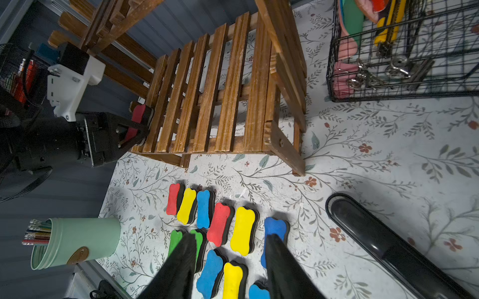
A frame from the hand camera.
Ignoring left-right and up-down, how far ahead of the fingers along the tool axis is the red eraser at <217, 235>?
15.3 centimeters
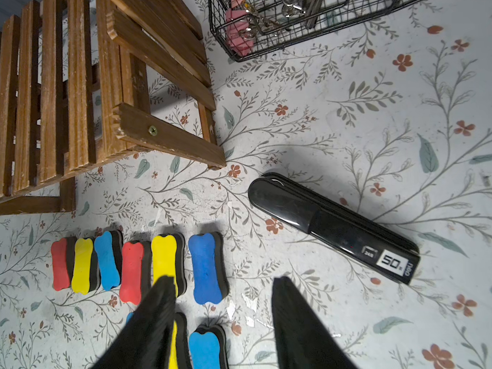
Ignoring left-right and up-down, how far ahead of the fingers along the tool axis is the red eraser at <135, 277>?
14.7 centimeters
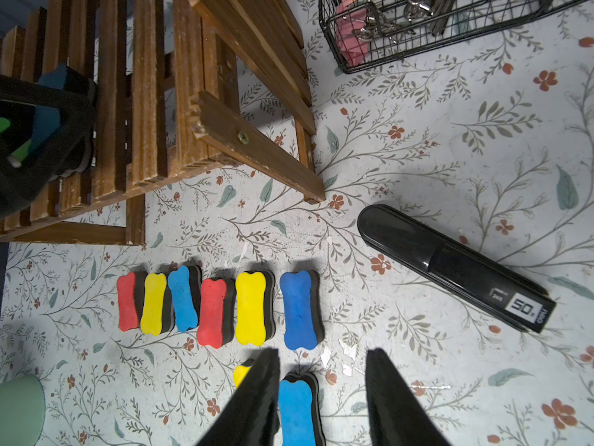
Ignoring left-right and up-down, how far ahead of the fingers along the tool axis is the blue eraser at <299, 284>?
13.5 centimeters
